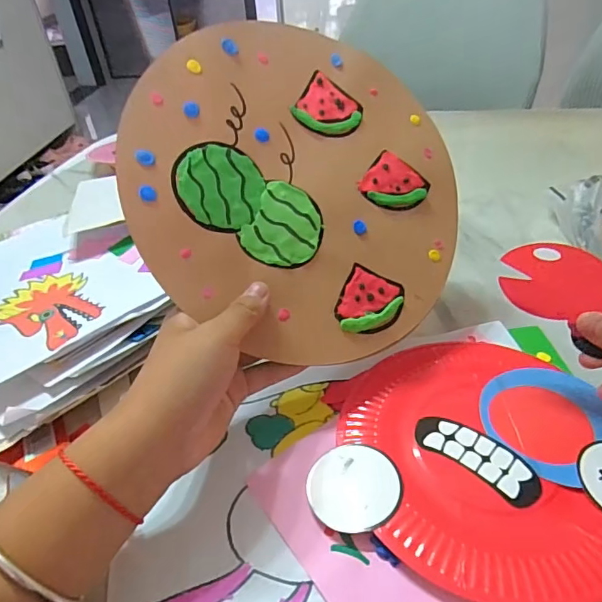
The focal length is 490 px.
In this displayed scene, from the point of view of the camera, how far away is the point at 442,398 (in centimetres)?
32.7

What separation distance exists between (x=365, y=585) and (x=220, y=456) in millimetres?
117

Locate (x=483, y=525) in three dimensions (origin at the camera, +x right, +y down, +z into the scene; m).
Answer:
(0.098, 0.120, 0.261)

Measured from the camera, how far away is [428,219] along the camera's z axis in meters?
0.363

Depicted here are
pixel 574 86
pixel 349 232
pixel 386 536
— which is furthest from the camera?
pixel 574 86

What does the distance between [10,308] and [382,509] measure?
32.3cm

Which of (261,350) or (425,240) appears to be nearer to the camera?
(261,350)

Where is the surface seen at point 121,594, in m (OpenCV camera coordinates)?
(-0.095, 0.155, 0.256)

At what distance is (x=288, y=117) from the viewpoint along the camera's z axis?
0.343m

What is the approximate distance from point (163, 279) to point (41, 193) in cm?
45.1

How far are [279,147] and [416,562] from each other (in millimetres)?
266

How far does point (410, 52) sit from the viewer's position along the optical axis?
3.781ft

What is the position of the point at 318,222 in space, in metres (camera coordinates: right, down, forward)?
(0.012, -0.054, 0.332)

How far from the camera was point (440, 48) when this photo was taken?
1.117m

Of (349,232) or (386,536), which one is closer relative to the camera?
(386,536)

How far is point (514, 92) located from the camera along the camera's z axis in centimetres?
105.2

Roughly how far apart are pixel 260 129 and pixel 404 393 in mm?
205

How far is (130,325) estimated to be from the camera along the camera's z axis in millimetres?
368

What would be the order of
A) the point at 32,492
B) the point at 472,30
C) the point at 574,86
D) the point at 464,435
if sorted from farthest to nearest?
the point at 472,30 > the point at 574,86 > the point at 464,435 > the point at 32,492

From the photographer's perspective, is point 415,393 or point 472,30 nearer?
point 415,393

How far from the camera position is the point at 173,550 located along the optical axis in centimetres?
27.3

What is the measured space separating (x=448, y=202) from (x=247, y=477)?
24.5 cm

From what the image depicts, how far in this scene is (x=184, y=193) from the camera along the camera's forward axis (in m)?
0.302
